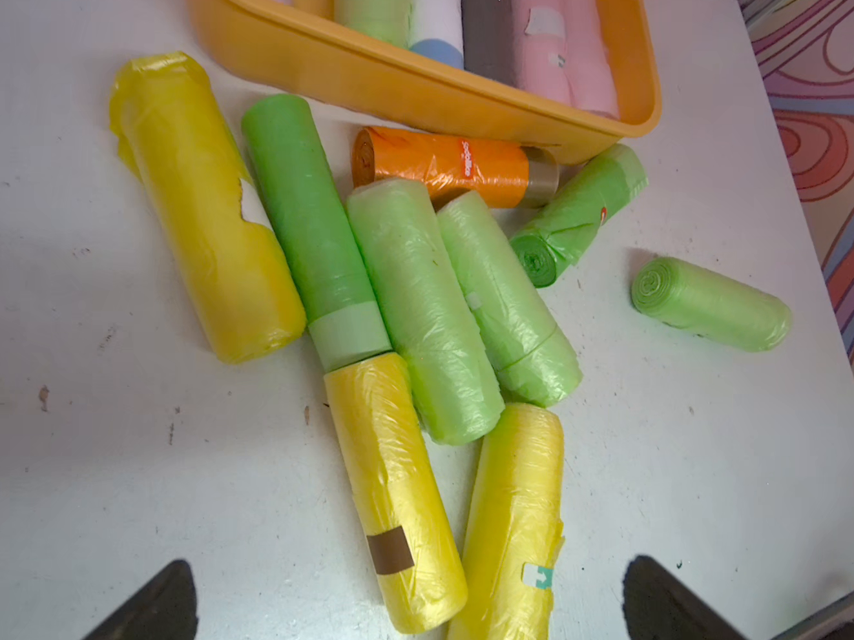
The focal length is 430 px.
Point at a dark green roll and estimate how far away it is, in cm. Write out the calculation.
Pixel: (296, 187)
Edge pixels: (266, 97), (357, 360)
Size in the image = √((357 - 266)² + (360 - 97)²) = 278 px
True size ≈ 14.5 cm
Depth = focal length · true size / size in the image = 430 · 14.5 / 278 = 22.4 cm
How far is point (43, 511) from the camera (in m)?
0.191
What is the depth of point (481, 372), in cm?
24.6
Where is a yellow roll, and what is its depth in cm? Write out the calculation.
Pixel: (176, 144)
Edge pixels: (161, 223), (253, 184)
Size in the image = √((253 - 161)² + (223 - 184)²) = 100 px
True size ≈ 4.7 cm
Depth = focal length · true size / size in the image = 430 · 4.7 / 100 = 20.2 cm
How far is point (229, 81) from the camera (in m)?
0.270
